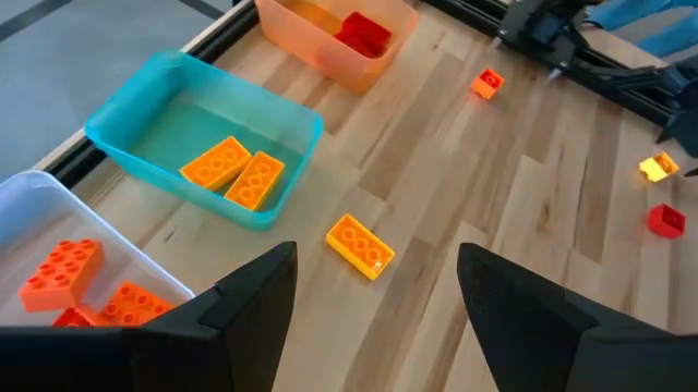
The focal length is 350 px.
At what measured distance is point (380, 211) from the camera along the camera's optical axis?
0.40 m

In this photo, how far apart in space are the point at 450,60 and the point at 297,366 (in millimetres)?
469

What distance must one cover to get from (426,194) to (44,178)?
0.36 metres

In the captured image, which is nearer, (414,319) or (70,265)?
(70,265)

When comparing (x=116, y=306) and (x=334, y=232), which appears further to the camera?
(x=334, y=232)

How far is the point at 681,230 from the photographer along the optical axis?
449mm

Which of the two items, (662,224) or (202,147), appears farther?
(662,224)

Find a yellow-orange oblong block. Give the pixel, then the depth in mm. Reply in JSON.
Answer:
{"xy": [360, 245], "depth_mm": 358}

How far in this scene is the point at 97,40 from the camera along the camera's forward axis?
4.803 ft

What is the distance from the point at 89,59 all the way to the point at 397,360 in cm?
170.3

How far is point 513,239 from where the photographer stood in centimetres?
41.7

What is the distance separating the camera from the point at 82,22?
149.3cm

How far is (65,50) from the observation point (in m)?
1.41

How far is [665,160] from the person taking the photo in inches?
19.58

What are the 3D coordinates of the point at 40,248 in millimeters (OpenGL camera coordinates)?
(-278, -44, -313)

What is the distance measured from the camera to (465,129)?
0.48m

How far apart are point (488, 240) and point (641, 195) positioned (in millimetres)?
267

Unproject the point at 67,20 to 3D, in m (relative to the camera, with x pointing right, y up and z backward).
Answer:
(-1.205, 0.762, -1.483)
